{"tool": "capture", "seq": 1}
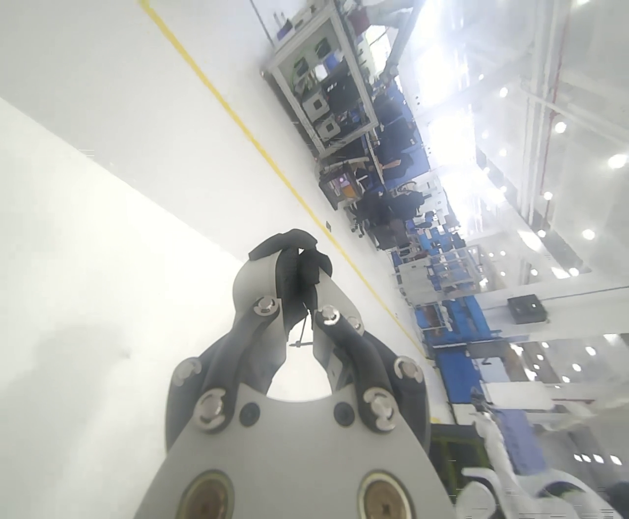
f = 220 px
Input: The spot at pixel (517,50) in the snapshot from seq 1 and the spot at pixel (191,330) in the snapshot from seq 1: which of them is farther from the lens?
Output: The spot at pixel (517,50) in the snapshot from seq 1.
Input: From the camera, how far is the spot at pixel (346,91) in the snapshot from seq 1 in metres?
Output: 3.04 m.
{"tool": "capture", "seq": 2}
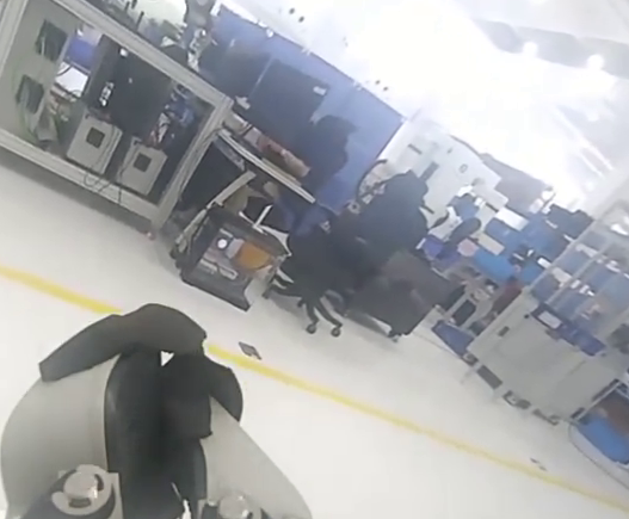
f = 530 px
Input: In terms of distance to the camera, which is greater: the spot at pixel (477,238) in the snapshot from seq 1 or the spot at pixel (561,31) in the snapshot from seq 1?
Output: The spot at pixel (477,238) in the snapshot from seq 1.
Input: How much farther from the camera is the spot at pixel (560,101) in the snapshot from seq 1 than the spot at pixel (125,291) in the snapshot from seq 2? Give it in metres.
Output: 3.21 m.
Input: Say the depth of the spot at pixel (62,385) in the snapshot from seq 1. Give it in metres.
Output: 0.19 m.
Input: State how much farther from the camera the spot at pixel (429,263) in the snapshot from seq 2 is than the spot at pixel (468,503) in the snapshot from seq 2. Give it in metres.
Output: 2.04 m.
